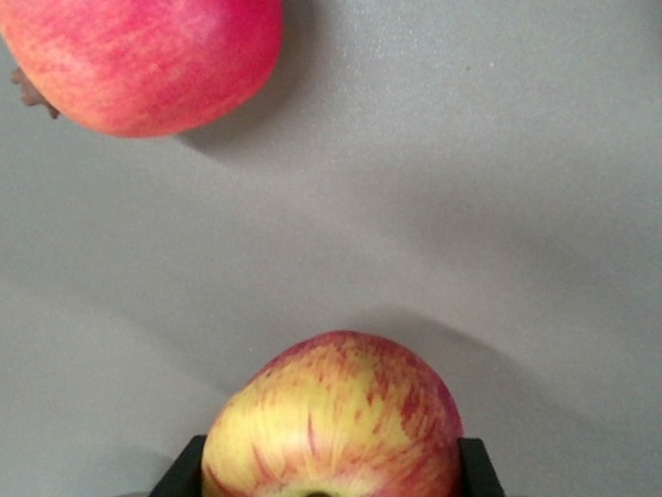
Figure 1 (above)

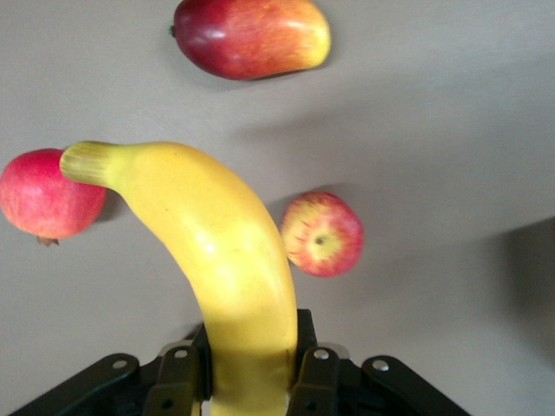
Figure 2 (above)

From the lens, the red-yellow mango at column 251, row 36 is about 245 mm away.
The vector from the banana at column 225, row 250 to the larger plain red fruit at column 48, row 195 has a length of 224 mm.
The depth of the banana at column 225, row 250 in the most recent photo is 116 mm.
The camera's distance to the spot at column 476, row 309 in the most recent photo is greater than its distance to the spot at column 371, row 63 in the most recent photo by 63 mm.
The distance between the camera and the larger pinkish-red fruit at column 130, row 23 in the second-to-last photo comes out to 137 mm.
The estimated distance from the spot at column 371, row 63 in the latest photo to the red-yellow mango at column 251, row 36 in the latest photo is 115 mm.
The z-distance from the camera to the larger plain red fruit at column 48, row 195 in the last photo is 264 mm.
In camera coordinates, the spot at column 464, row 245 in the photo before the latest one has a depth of 192 mm.
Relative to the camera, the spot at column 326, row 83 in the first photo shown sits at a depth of 194 mm.
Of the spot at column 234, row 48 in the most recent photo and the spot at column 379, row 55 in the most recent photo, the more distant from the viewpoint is the spot at column 379, row 55 in the most recent photo.
